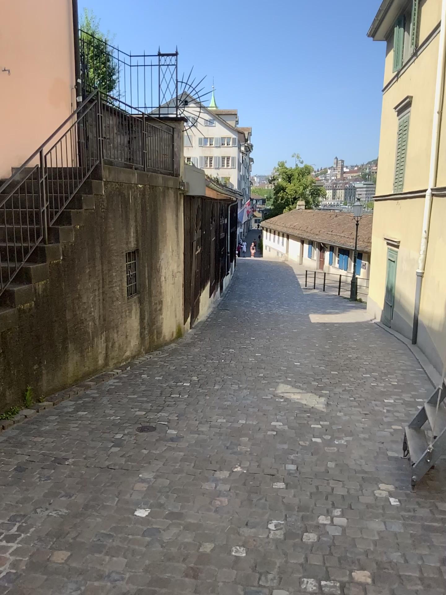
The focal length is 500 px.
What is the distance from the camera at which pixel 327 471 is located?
3492 mm

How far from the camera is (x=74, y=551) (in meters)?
2.50

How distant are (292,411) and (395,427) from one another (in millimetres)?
951

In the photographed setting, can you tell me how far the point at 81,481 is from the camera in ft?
10.8

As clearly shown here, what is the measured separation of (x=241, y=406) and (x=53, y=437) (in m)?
1.82

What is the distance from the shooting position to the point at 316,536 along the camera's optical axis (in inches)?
105

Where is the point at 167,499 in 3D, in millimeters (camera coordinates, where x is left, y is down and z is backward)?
(349, 1253, -3047)

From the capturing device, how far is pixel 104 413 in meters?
4.76

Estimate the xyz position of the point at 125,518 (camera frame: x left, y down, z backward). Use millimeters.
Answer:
(561, 1267, -2822)

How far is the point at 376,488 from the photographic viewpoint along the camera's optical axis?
3258 millimetres

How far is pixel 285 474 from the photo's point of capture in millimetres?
3441

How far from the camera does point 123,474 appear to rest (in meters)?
3.41

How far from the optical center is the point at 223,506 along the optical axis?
9.74ft

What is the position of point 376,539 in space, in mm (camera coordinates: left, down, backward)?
(-814, 1300, -2648)

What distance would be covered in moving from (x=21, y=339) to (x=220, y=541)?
9.91ft
